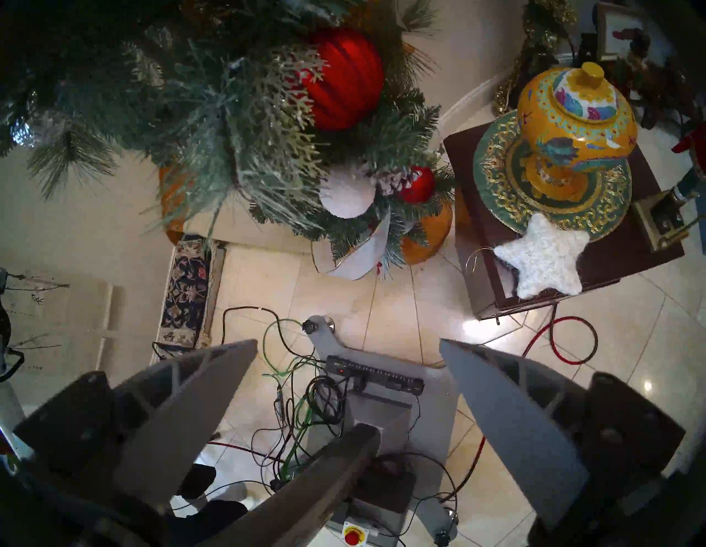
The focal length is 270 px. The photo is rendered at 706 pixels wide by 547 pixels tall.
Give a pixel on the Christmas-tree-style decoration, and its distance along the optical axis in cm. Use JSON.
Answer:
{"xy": [228, 114], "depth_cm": 14.4}

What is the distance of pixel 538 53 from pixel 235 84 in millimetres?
1123

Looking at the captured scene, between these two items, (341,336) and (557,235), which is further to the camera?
(341,336)

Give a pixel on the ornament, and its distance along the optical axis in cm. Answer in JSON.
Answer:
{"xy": [542, 260], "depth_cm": 32.7}

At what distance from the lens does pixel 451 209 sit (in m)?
0.951

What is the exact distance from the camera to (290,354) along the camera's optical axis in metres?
1.273

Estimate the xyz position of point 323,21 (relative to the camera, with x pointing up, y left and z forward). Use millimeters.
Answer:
(155, 15, 144)

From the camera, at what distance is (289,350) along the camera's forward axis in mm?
1200

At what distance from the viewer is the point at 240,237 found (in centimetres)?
140.9

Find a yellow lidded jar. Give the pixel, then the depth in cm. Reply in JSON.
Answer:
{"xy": [572, 114], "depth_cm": 23.4}

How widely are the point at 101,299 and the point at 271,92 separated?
159.0 centimetres

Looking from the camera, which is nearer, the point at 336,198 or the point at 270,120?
the point at 270,120

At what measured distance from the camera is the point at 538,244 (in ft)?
1.089

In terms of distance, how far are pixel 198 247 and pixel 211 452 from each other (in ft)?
3.752

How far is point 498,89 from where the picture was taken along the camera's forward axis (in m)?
1.070

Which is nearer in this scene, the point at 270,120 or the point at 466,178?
the point at 270,120

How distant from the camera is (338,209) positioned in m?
0.319

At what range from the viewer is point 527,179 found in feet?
1.288

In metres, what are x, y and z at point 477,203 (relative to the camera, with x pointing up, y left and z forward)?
(0.109, -0.209, 0.419)

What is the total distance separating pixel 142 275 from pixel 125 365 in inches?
20.21
